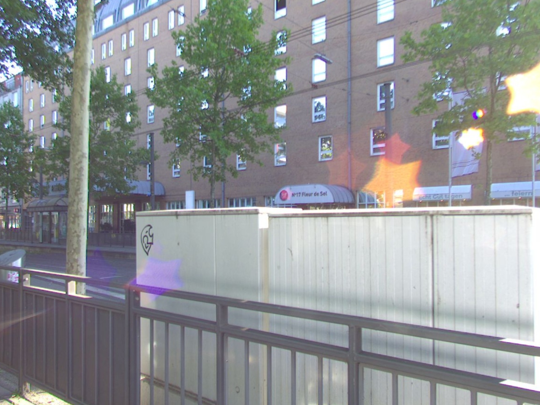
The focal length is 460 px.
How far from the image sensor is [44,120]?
5843cm

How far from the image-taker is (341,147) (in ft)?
106

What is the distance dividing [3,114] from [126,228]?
591 inches

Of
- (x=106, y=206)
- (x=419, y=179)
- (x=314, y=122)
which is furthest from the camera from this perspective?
(x=106, y=206)

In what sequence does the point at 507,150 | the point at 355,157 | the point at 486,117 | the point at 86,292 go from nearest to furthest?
the point at 86,292
the point at 486,117
the point at 507,150
the point at 355,157

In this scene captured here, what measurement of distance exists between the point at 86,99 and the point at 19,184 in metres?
35.6

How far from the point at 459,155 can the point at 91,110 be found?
21.8 meters

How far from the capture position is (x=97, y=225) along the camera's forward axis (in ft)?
165

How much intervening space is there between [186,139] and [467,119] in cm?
1146

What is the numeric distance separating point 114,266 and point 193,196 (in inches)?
903

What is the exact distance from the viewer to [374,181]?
101 feet

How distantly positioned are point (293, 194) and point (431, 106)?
53.5ft

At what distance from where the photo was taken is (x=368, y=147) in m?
31.1

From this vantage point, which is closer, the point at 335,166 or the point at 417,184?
the point at 417,184

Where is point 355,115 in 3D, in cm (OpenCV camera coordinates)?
(559, -558, 3174)

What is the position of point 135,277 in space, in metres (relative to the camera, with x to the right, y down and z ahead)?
(-4.13, 2.24, 13.79)

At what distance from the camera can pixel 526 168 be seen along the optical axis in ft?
84.7

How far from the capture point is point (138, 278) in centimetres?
1375

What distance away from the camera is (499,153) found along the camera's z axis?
2663 centimetres

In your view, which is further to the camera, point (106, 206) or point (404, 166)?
point (106, 206)

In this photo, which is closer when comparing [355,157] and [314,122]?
[355,157]

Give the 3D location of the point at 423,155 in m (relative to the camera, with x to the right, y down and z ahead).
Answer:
(9.07, -2.69, 29.01)

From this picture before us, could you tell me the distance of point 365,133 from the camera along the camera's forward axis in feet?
103
